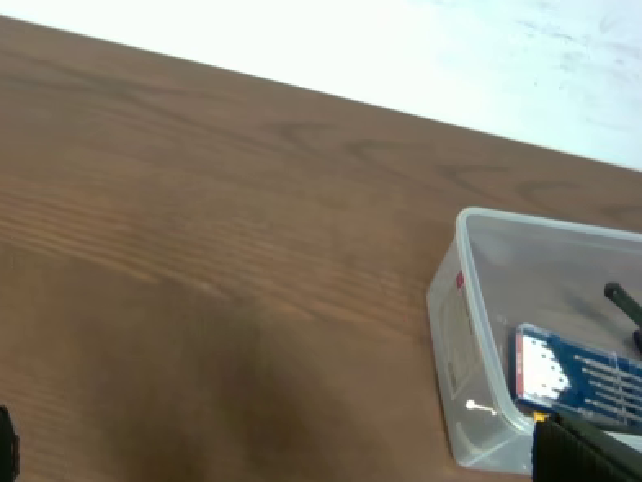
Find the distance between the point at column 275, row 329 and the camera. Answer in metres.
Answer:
approx. 0.428 m
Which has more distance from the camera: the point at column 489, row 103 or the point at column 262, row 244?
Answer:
the point at column 489, row 103
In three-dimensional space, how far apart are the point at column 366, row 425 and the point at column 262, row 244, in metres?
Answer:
approx. 0.184 m
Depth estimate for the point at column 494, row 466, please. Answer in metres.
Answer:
approx. 0.384 m
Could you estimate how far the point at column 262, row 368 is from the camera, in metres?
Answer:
approx. 0.402 m
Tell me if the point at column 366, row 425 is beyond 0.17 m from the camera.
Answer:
yes
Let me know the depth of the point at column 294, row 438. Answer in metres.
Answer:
approx. 0.372 m
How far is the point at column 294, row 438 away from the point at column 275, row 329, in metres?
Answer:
approx. 0.090 m
